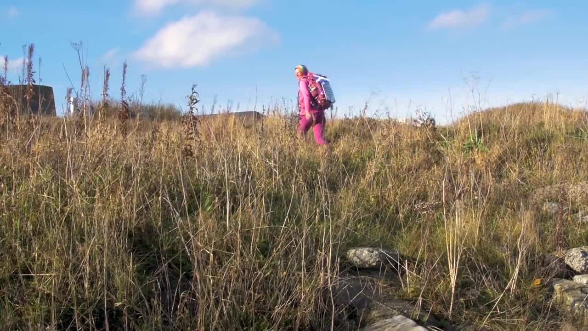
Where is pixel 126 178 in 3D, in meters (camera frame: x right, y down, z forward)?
(-1.15, 0.09, 3.60)

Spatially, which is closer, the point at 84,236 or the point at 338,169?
the point at 84,236

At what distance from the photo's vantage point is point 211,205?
3.49 meters

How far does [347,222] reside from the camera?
3893 mm

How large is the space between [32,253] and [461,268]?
96.2 inches

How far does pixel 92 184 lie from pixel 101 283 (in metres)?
0.88

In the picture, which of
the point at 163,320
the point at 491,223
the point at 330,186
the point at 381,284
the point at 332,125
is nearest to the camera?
the point at 163,320

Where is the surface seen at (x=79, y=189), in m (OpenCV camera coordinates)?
(-1.24, 0.14, 3.03)

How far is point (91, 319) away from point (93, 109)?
2.61 m

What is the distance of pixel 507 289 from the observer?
3.06m

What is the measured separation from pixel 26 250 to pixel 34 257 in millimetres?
53

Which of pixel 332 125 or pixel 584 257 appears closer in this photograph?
pixel 584 257

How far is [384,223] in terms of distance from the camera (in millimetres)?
4090

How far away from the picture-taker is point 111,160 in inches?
151

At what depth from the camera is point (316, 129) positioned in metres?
7.57

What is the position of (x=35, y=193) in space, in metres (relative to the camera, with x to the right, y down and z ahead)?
(-1.54, 0.17, 3.12)

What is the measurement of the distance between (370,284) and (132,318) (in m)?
1.33

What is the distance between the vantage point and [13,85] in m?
4.48

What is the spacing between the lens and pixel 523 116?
31.9 feet

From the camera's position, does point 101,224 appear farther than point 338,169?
No

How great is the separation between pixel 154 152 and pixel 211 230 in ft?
5.28

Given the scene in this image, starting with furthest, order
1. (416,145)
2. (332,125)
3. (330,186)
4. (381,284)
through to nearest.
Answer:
(332,125)
(416,145)
(330,186)
(381,284)

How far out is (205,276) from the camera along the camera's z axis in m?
2.62
